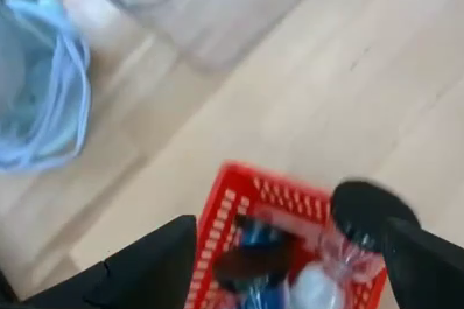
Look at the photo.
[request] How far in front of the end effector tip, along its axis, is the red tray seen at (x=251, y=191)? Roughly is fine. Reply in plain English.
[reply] The red tray seen at (x=251, y=191) lies ahead of the gripper tips, along the gripper axis, by 14 cm.
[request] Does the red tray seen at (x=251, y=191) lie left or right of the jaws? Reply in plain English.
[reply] The red tray seen at (x=251, y=191) lies to the gripper's left.
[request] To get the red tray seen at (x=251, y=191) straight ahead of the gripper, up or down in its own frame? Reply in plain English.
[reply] In the gripper's own frame, pointing straight at the red tray seen at (x=251, y=191) requires the gripper to move down.
